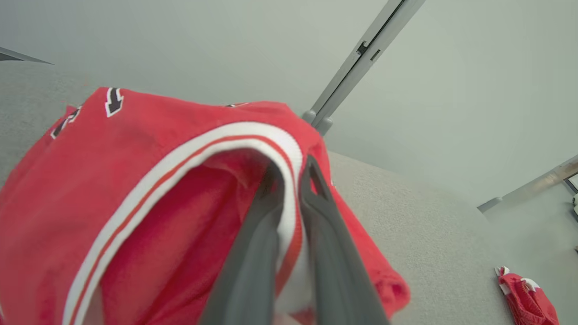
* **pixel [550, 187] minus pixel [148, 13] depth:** 2.093 m
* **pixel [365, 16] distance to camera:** 0.607 m
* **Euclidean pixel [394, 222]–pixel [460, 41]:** 0.549 m
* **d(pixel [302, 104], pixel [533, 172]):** 1.045 m
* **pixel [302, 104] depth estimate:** 0.797 m
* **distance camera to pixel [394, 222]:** 0.458 m
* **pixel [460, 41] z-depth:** 0.657 m
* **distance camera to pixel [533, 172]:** 1.050 m
